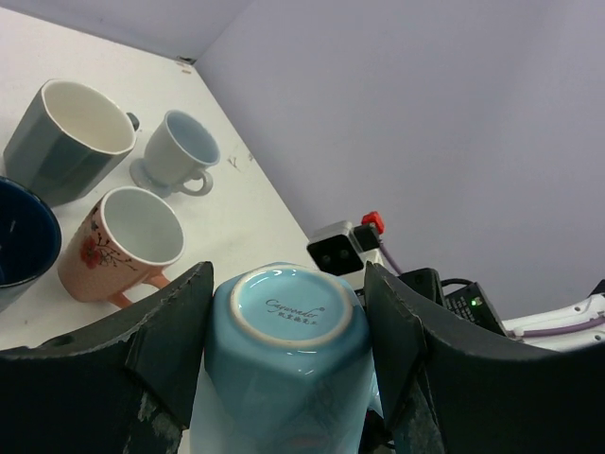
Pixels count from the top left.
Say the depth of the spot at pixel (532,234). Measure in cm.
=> The depth is 69.9 cm.
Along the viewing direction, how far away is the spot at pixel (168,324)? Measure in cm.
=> The spot at pixel (168,324) sits about 10.5 cm away.
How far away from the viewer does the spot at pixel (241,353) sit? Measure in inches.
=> About 4.4 in.
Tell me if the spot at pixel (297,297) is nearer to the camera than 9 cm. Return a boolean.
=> False
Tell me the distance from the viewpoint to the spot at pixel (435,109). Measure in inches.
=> That's 28.1 in.
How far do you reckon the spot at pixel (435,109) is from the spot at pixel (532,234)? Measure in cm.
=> It comes to 30.4 cm.
